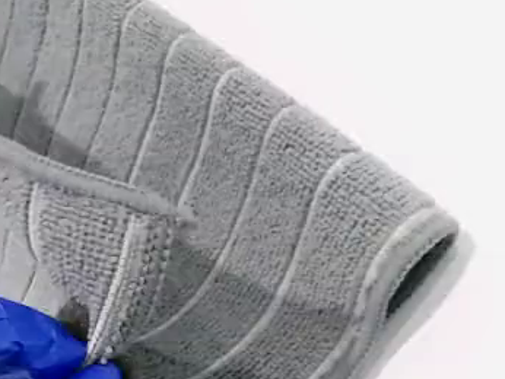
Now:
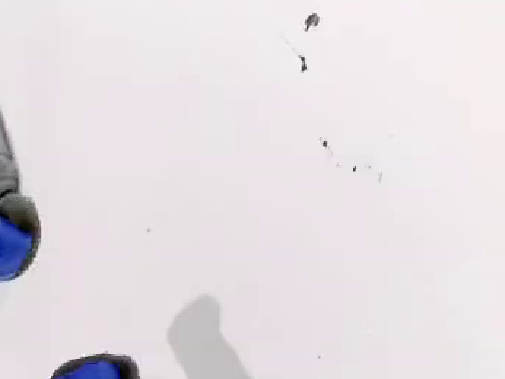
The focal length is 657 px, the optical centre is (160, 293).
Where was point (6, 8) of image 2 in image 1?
out of view
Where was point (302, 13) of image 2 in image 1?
out of view
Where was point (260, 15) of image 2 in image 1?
out of view
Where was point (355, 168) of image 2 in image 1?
out of view
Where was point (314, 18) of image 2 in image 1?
out of view
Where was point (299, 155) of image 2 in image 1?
out of view
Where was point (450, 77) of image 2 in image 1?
out of view
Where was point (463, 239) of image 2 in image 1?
out of view
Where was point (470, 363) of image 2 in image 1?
out of view
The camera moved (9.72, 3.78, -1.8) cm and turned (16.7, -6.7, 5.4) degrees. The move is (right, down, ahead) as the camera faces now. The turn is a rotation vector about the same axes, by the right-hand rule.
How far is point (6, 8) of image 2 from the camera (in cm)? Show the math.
Same point in image 1: out of view, so can't triangulate
Depth ≈ 33.2 cm
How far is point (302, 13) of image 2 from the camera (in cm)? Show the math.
Same point in image 1: out of view, so can't triangulate
Depth ≈ 15.4 cm
